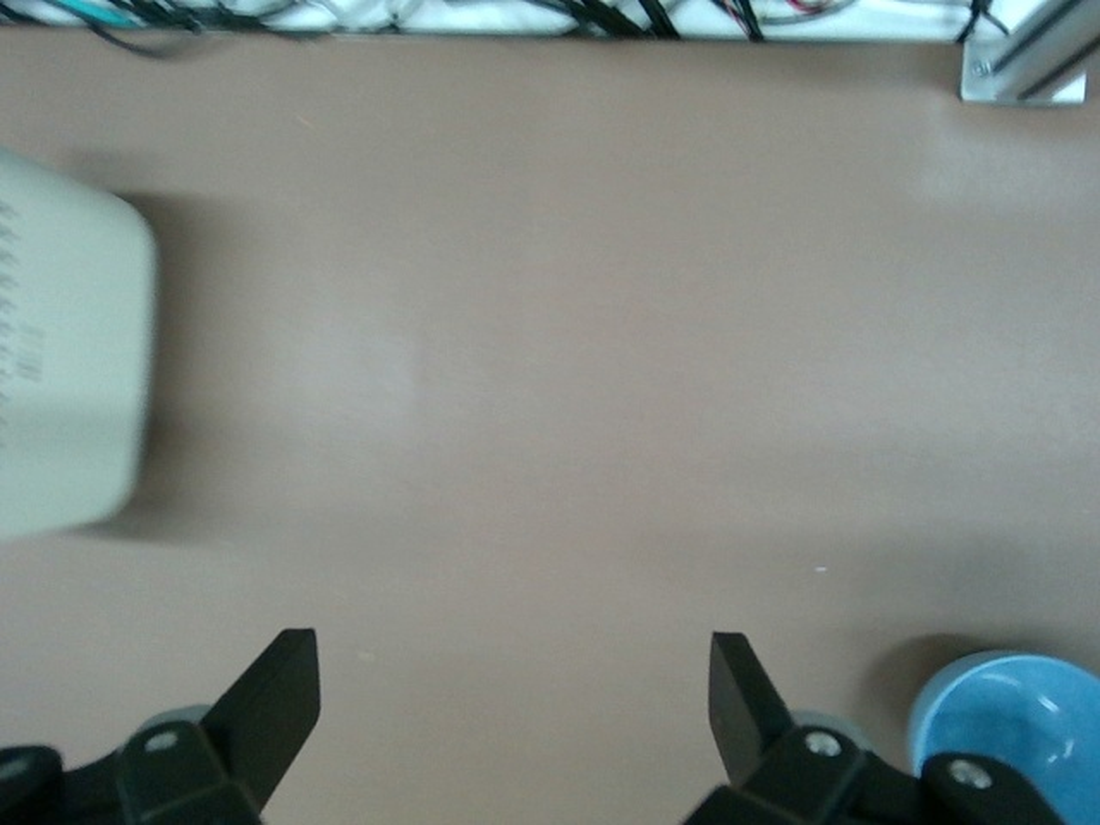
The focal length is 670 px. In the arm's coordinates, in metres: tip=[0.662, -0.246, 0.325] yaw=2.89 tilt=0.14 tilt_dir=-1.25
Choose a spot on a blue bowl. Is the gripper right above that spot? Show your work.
Blue bowl: pixel (1018, 708)
Where the gripper would land: (576, 517)
Gap right in the image ≈ 0.297 m
Gap up in the image ≈ -0.130 m
Image right, in the arm's axes = (cos(yaw), sin(yaw)) = (cos(2.89), sin(2.89)) = (-0.969, 0.249)
Image up, in the arm's axes = (-sin(yaw), cos(yaw)) = (-0.249, -0.969)
Move = gap right × image right + gap up × image up = 0.297 × (-0.969, 0.249) + (-0.130) × (-0.249, -0.969) = (-0.255, 0.200) m
New position = tip + move = (0.662, -0.246) + (-0.255, 0.200) = (0.407, -0.046) m
Length of the move = √((-0.255)² + 0.200²) = 0.324 m
Lined up (within 0.02 m)? 0.324 ≥ 0.02, so no
